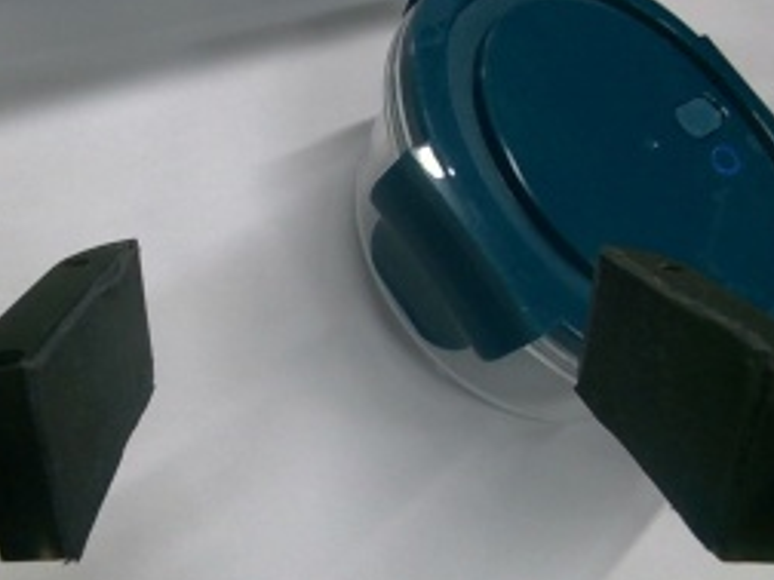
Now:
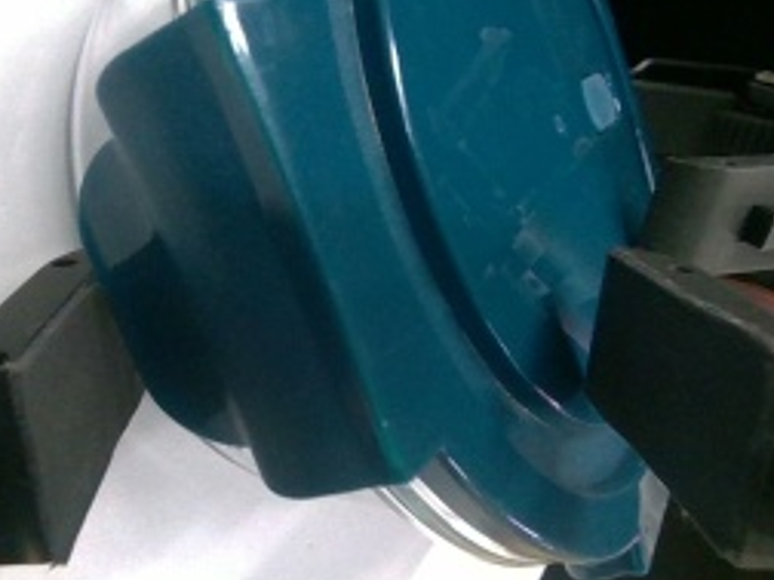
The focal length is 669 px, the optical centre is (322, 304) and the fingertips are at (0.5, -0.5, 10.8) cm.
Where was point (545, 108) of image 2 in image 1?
[642, 138]
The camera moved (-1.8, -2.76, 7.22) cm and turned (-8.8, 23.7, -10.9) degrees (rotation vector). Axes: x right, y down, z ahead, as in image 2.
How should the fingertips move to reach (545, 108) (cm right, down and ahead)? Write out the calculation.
In image 1: (642, 138)
Lens distortion: small
Without the rotation = (642, 138) rotated by (8.8, -23.7, 10.9) degrees = (384, 83)
Parallax in x = 384 - 545 = -161 px
Pixels from centre = 384 - 322 = 62 px
Depth = (focal length · move right - pixels from centre · move ahead) / parallax = (669 · (-1.8) - 62 · 7.22) / (-161) = (-1204.2 - 447.64) / (-161) = -1651.84 / (-161) = 10.3 cm
Right of the camera = (x - centre x) · depth / focal length = (545 - 322) · 10.3 / 669 = 3.4 cm
Down from the camera = (y - centre y) · depth / focal length = (108 - 304) · 10.3 / 669 = -3.0 cm
From the fingertips = (right, down, depth) - fingertips = (3.4, -3.0, 10.3) - (0.5, -0.5, 10.8) = (2.9, -2.5, -0.5) cm
Between the fingers? no
